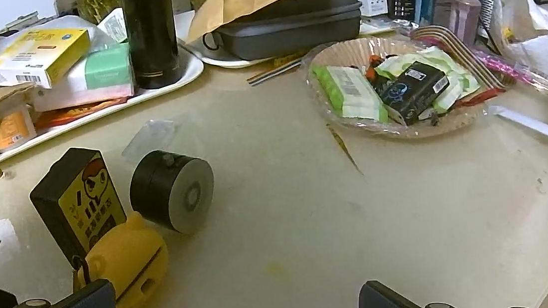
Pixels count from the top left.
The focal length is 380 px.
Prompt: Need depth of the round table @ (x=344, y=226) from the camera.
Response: Approximately 293mm.

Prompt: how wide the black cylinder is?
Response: About 67mm across.

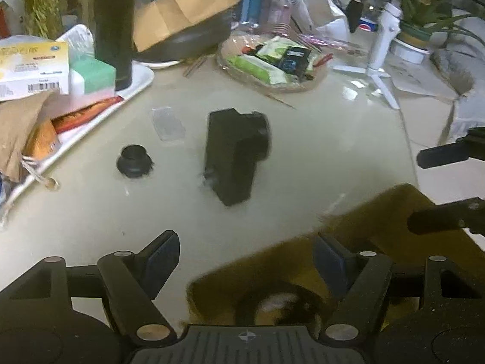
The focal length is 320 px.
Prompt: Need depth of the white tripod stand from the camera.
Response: Approximately 624mm.

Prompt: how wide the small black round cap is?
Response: About 39mm across.

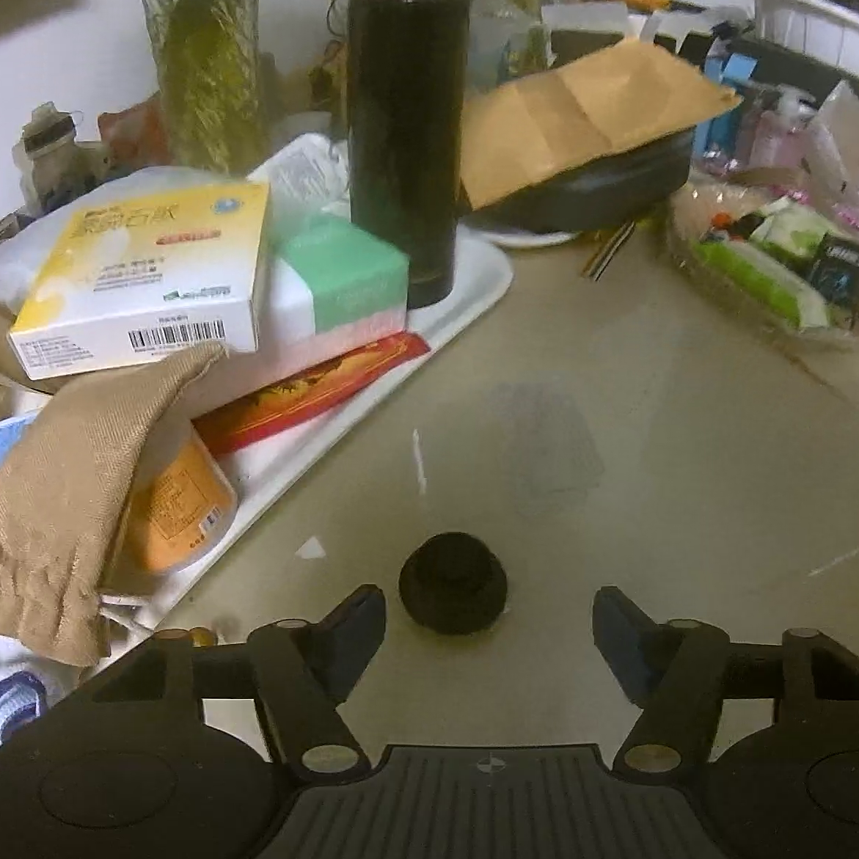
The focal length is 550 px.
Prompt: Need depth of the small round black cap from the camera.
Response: Approximately 192mm.

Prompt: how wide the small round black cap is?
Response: About 39mm across.

